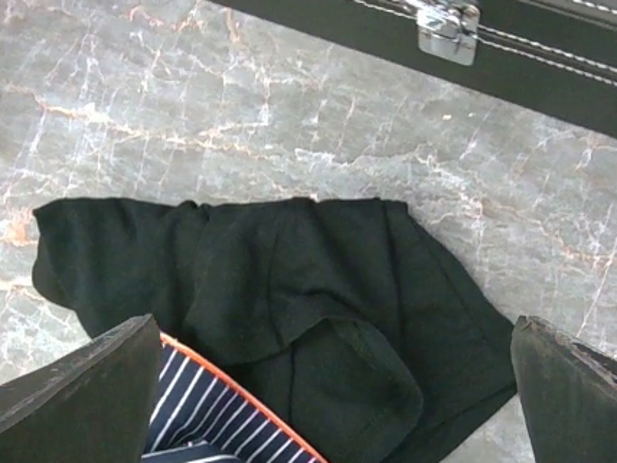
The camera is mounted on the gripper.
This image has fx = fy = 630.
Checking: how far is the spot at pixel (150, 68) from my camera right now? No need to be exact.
0.34 meters
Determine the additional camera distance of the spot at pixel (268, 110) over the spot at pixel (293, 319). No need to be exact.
0.07 meters
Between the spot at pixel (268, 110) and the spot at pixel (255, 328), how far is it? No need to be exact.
0.12 meters
